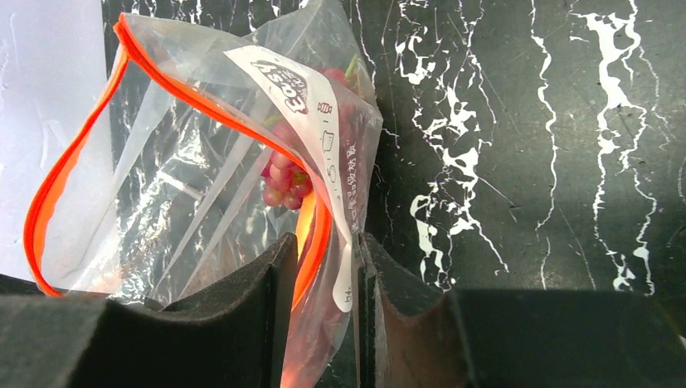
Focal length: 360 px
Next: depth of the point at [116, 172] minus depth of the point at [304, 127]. 440mm
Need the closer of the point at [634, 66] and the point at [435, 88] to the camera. the point at [634, 66]
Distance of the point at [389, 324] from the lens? 67mm
